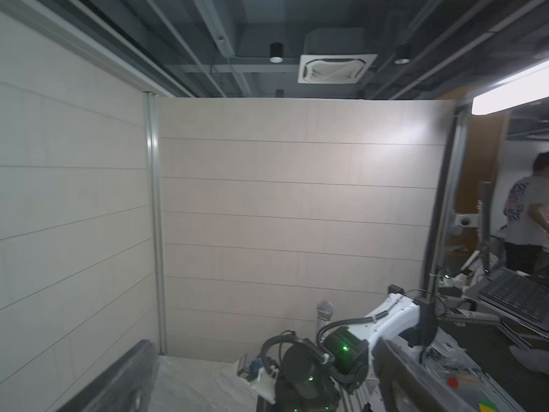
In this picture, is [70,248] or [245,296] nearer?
[70,248]

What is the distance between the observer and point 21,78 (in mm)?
408

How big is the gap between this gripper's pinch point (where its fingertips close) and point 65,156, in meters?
0.619

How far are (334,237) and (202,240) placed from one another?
48.0 cm

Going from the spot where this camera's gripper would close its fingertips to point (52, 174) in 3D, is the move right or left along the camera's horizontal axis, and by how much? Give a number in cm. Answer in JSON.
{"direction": "left", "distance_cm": 45.6}

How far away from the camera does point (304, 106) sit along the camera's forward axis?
75.0 cm

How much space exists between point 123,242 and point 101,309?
172mm

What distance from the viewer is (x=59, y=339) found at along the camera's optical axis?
1.612ft

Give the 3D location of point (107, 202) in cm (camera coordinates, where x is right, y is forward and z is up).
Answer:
(-44.9, 60.7, 0.8)

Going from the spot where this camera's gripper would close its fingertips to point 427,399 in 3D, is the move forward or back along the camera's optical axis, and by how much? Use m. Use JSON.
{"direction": "back", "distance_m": 0.033}

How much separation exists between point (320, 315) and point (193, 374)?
52.6cm

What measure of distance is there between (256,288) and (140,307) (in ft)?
1.305

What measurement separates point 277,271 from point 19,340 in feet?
2.159

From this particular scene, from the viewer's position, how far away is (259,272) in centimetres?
85.6

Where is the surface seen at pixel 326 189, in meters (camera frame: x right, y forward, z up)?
(0.178, 0.795, 0.051)

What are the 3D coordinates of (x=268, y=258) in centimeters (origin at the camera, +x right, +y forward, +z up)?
(-2.2, 84.6, -18.3)

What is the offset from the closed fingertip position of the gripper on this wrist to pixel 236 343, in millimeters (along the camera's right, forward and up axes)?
(-149, 812, -462)

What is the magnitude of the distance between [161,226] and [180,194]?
0.131m

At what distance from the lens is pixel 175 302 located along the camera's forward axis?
0.892 meters

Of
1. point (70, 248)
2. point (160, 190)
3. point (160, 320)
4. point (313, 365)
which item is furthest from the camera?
point (160, 320)

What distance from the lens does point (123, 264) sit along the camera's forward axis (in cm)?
67.3

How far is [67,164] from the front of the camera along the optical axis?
496 millimetres

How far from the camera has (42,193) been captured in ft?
1.468

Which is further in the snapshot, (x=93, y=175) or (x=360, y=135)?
(x=360, y=135)

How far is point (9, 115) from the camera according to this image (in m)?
0.391

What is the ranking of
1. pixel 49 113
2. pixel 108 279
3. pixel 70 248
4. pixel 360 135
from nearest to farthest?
pixel 49 113 < pixel 70 248 < pixel 108 279 < pixel 360 135

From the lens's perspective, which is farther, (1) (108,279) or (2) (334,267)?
(2) (334,267)
